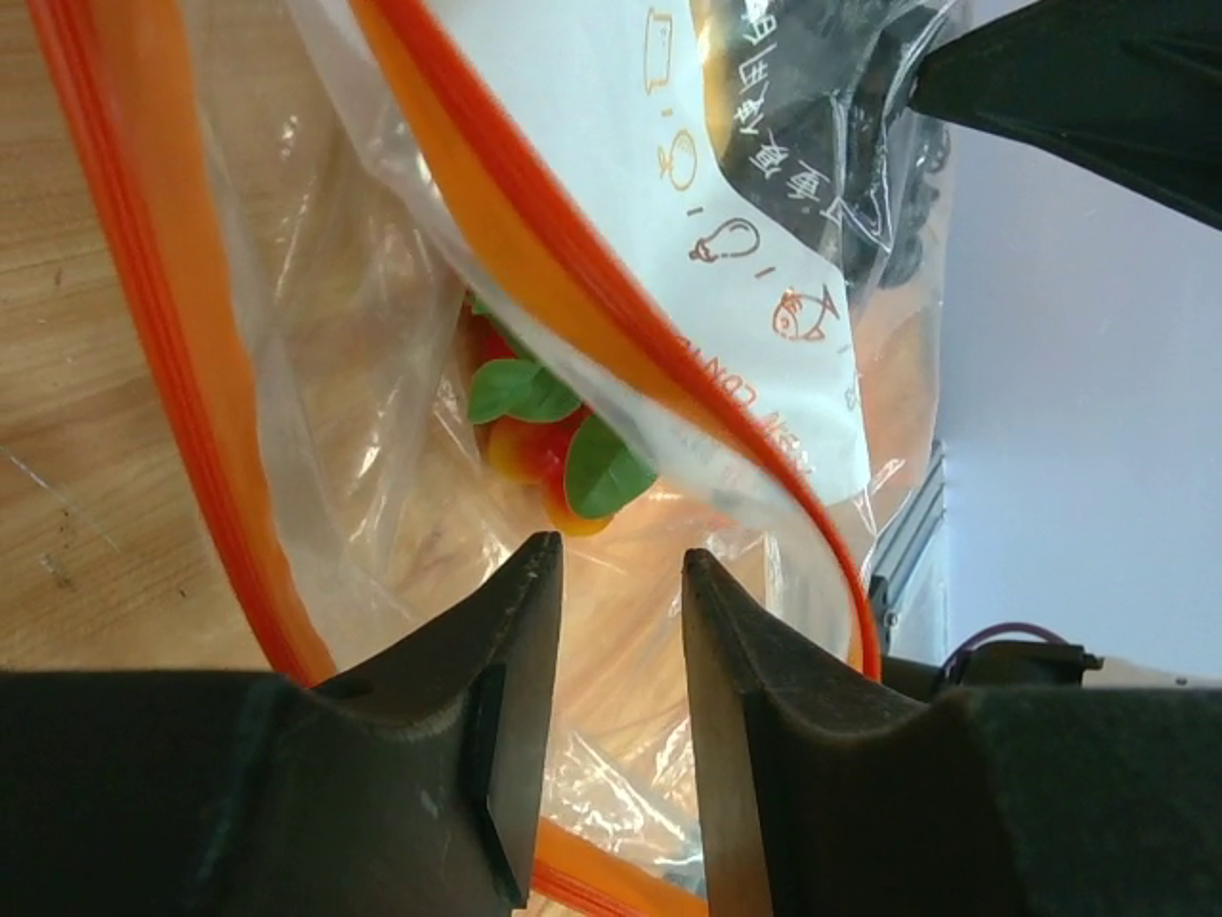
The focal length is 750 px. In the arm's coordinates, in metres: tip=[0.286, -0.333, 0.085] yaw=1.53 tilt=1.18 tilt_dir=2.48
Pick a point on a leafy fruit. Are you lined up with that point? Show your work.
Leafy fruit: pixel (545, 449)
Where the gripper would land if it went straight down: (382, 527)
Error right in the picture ≈ 0.040 m
Error up in the picture ≈ 0.021 m
Picture right, in the arm's axes = (cos(yaw), sin(yaw)) = (cos(1.53), sin(1.53)) = (0.041, 0.999)
Picture up, in the arm's axes = (-sin(yaw), cos(yaw)) = (-0.999, 0.041)
Move = error right · picture right + error up · picture up = 0.040 · (0.041, 0.999) + 0.021 · (-0.999, 0.041) = (-0.019, 0.041) m
Goal = tip + move = (0.286, -0.333) + (-0.019, 0.041) = (0.267, -0.292) m
Length of the move = √((-0.019)² + 0.041²) = 0.045 m
Lined up (within 0.02 m)? 0.045 ≥ 0.02, so no
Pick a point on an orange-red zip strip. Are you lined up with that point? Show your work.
Orange-red zip strip: pixel (134, 287)
Where the gripper would land if it went straight down: (382, 527)
Error right in the picture ≈ -0.062 m
Error up in the picture ≈ 0.051 m
Picture right, in the arm's axes = (cos(yaw), sin(yaw)) = (cos(1.53), sin(1.53)) = (0.041, 0.999)
Picture up, in the arm's axes = (-sin(yaw), cos(yaw)) = (-0.999, 0.041)
Move = error right · picture right + error up · picture up = -0.062 · (0.041, 0.999) + 0.051 · (-0.999, 0.041) = (-0.053, -0.060) m
Goal = tip + move = (0.286, -0.333) + (-0.053, -0.060) = (0.233, -0.393) m
Length of the move = √((-0.053)² + (-0.060)²) = 0.080 m
Lined up (within 0.02 m)? 0.080 ≥ 0.02, so no
